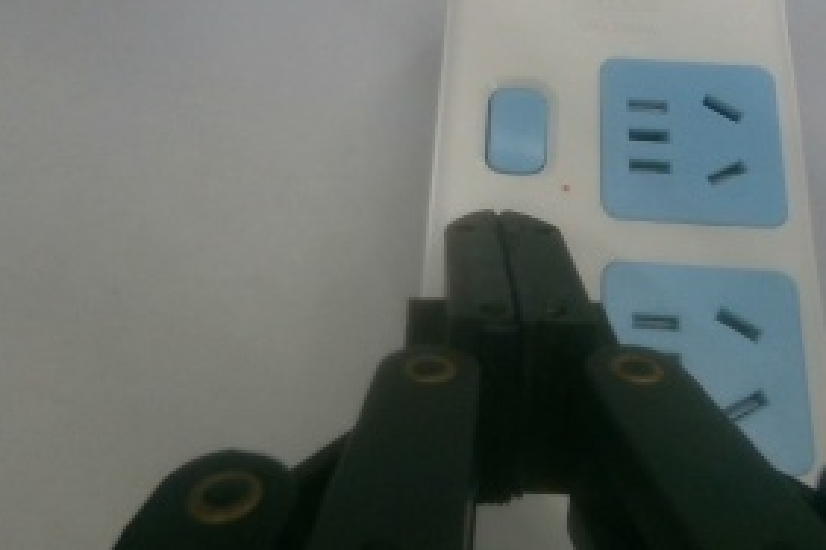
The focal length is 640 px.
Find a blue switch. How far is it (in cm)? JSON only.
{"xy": [518, 130], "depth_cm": 12.3}
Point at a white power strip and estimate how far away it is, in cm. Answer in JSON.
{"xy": [618, 4], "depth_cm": 13.3}
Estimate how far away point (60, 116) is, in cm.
15.7
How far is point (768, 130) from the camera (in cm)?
12.2
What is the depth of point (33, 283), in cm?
14.3
